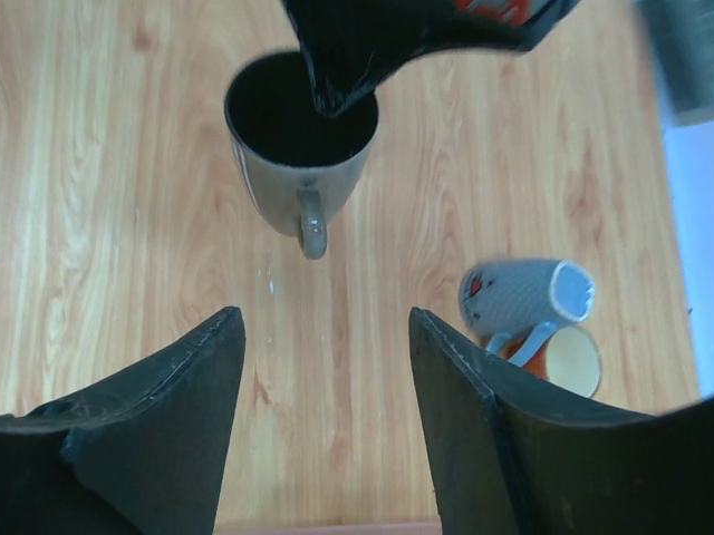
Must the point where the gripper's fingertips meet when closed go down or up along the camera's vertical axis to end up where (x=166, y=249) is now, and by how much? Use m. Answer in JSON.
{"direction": "up", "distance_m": 0.030}

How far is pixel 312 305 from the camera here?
1.177 ft

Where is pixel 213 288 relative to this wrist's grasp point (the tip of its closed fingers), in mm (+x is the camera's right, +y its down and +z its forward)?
(-85, -3, 178)

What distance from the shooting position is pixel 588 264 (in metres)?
0.503

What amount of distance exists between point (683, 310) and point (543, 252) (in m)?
0.218

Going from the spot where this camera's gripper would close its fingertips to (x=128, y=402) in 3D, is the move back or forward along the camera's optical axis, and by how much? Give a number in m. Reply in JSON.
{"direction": "back", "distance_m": 0.074}

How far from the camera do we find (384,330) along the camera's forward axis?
38.3cm

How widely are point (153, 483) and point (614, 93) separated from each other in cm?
64.5

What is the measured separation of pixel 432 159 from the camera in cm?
43.2

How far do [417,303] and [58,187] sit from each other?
275 millimetres

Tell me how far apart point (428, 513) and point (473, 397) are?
13.25 inches

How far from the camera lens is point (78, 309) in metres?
0.287

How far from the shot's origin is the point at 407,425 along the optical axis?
1.242 feet

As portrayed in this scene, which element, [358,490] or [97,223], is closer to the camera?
[97,223]

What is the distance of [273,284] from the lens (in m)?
0.347

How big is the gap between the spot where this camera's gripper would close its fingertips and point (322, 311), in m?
0.214

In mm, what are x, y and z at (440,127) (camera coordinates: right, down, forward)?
(76, -129, 443)

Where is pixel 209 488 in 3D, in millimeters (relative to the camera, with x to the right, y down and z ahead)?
(-34, 50, 107)

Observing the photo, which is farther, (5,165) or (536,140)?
(536,140)

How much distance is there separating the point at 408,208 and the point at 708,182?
40.4 centimetres

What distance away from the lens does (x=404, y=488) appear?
0.369 meters

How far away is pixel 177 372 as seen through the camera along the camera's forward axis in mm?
90

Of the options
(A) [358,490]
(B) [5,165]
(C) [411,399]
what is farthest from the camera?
(C) [411,399]

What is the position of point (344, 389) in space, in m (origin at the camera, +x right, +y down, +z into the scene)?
(-0.010, 0.091, 0.359)

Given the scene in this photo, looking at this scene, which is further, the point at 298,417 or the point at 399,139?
the point at 399,139

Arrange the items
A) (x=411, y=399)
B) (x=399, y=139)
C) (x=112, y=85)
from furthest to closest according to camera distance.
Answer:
(x=399, y=139)
(x=411, y=399)
(x=112, y=85)

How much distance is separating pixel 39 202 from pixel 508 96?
427 mm
